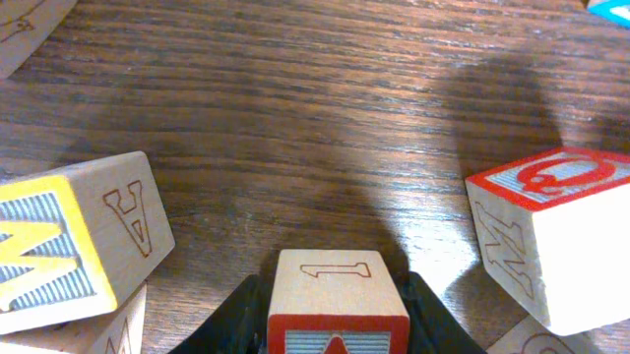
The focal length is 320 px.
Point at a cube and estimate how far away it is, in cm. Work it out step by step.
Position in the image: (338, 313)
Endpoints: (271, 301), (401, 301)
Size in pixels = 401 - 271 = 130 px
True size ≈ 2.9 cm
Distance from the camera = focal length × true size / size in pixels = 320 × 2.9 / 130 = 7.1 cm
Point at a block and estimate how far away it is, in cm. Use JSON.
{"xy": [549, 201], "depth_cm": 6.6}
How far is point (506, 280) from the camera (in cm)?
8.4
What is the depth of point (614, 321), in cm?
6.9
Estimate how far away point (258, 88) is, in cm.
8.9
